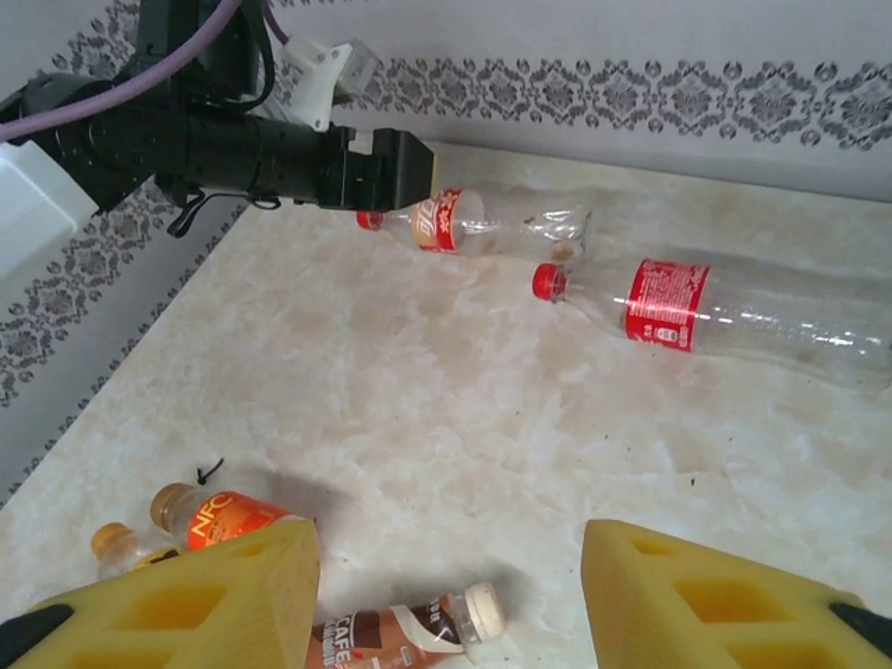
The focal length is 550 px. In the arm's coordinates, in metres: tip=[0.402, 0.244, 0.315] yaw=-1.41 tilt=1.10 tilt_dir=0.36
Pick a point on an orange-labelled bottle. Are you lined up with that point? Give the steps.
Orange-labelled bottle: at (230, 517)
Where the gripper would land if lowered vertically: below the picture
Error right in the picture ≈ -0.262 m
Error up in the picture ≈ 0.101 m
Picture right, in the arm's axes = (cos(yaw), sin(yaw)) = (cos(-1.41), sin(-1.41)) = (0.160, -0.987)
Picture up, in the arm's axes = (-sin(yaw), cos(yaw)) = (0.987, 0.160)
Move = error right * picture right + error up * picture up = -0.262 * (0.160, -0.987) + 0.101 * (0.987, 0.160) = (0.058, 0.275) m
Target = tip + move = (0.402, 0.244) + (0.058, 0.275) = (0.460, 0.519) m
Length of the move = sqrt(0.058^2 + 0.275^2) = 0.281 m
Lined up (within 0.02 m)? 0.281 >= 0.02, so no
